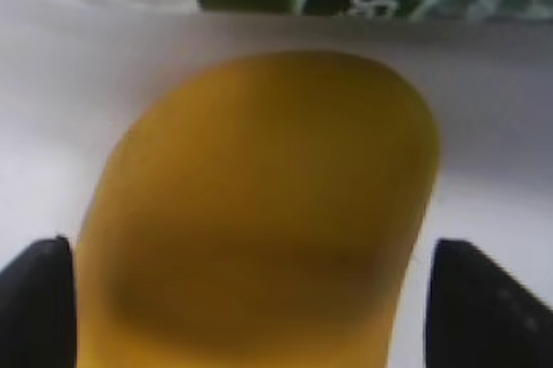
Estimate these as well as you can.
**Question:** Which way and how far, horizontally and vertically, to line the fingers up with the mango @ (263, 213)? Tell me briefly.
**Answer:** About 0.003 metres right and 0.004 metres up.

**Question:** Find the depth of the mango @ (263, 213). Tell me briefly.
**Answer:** 0.135 metres or so.

